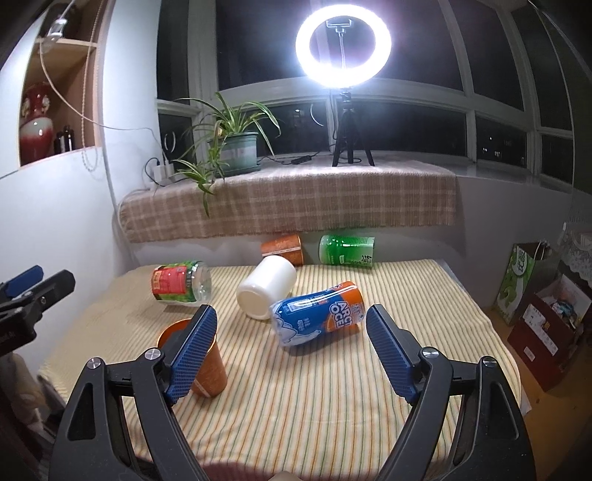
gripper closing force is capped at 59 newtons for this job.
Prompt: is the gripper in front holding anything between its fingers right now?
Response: no, nothing

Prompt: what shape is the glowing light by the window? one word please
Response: ring

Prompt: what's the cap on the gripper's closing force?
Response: the closing force is capped at 59 newtons.

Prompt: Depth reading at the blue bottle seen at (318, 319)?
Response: Looking through the camera, the blue bottle seen at (318, 319) is about 27.7 centimeters away.

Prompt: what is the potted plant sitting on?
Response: the cloth-covered window ledge

